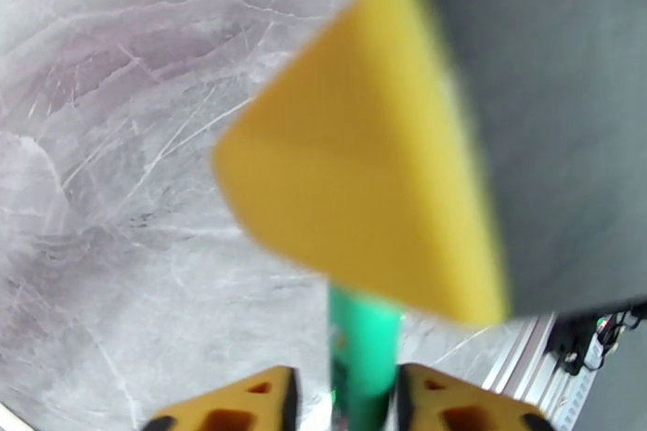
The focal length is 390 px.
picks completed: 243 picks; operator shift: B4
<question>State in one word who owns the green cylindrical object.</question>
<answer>Unknown</answer>
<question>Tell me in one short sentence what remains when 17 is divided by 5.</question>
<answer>The remainder is 2.</answer>
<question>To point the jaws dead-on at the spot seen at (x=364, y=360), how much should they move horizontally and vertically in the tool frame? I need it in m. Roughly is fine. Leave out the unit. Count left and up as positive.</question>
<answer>(0.00, 0.02)</answer>
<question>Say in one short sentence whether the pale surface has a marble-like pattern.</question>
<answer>Yes, the pale surface has a marble-like pattern.</answer>
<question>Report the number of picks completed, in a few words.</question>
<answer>243 picks</answer>
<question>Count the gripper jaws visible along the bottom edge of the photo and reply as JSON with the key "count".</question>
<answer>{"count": 2}</answer>
